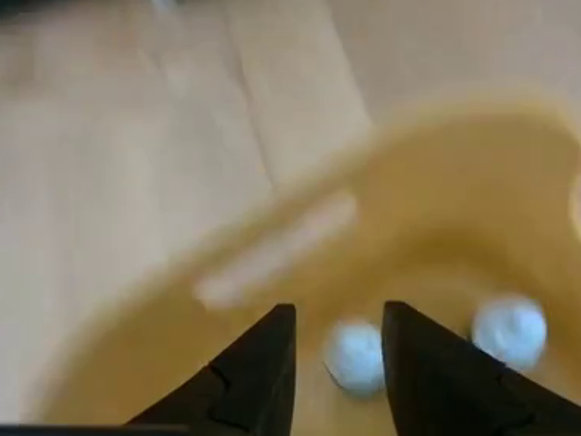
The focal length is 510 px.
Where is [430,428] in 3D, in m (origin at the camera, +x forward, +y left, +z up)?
(0.077, -0.022, -0.033)

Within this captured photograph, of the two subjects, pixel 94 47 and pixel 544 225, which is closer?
pixel 544 225

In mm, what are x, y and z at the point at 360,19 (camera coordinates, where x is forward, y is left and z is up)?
(232, -32, 90)

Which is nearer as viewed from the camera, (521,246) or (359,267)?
(521,246)

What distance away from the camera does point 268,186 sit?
20.4cm

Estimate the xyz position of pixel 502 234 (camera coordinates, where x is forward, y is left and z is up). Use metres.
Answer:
(0.161, -0.068, -0.005)

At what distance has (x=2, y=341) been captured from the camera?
0.638 ft

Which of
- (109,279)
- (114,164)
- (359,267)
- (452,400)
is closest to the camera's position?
(452,400)

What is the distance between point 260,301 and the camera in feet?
0.594

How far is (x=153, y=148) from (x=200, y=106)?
0.028 meters

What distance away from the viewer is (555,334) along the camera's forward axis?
15.1 cm

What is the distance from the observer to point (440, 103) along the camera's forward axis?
0.208 m

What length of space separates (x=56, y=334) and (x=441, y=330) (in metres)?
0.159

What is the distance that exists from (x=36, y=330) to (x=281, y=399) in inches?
6.22

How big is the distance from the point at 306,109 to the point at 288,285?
7.9 centimetres

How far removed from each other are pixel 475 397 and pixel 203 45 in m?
0.214

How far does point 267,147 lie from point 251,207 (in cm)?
2.8

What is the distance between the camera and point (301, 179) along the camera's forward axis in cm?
20.3

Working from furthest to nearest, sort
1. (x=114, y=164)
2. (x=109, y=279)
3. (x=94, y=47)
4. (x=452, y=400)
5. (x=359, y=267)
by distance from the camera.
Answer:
(x=94, y=47), (x=114, y=164), (x=109, y=279), (x=359, y=267), (x=452, y=400)

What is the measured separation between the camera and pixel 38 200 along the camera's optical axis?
0.218m

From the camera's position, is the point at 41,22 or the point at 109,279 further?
the point at 41,22

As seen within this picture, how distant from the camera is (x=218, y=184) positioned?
20.8 centimetres

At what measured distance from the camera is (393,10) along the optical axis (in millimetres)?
231
